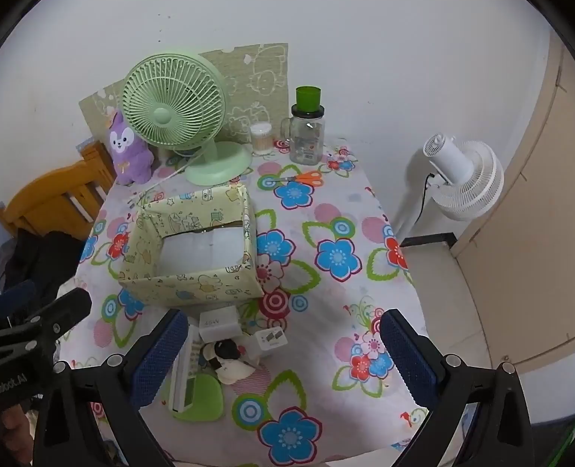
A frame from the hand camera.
* **distant one of the spot at [218, 95], the spot at [286, 183]:** the spot at [286, 183]
* **depth of the spot at [305, 324]:** 321 mm
* **the spot at [295, 426] range from camera:** 229 mm
* **nearest pick (the spot at [407, 180], the spot at [356, 390]):** the spot at [356, 390]
